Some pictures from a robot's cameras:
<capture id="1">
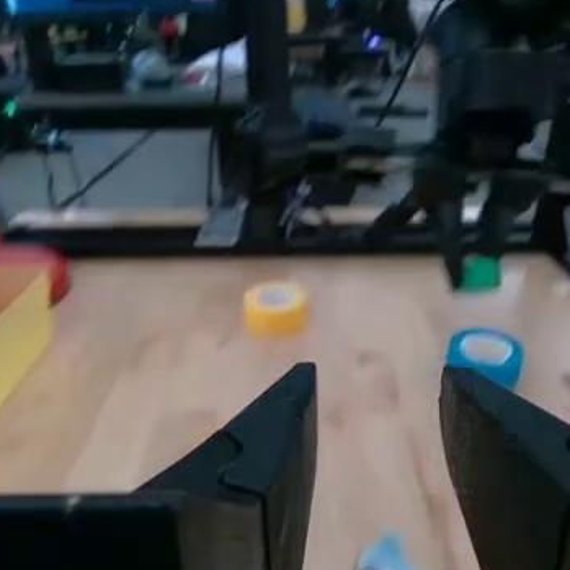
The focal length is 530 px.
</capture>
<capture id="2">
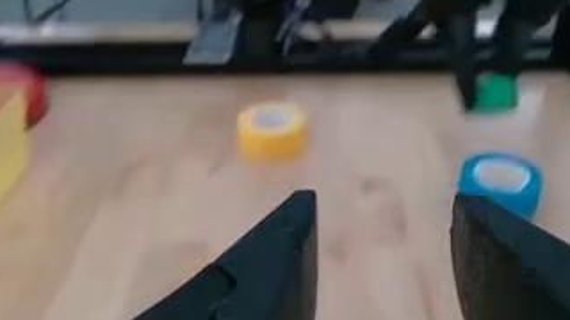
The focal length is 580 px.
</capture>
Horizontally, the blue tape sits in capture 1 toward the right.
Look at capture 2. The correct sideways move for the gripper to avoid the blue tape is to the left.
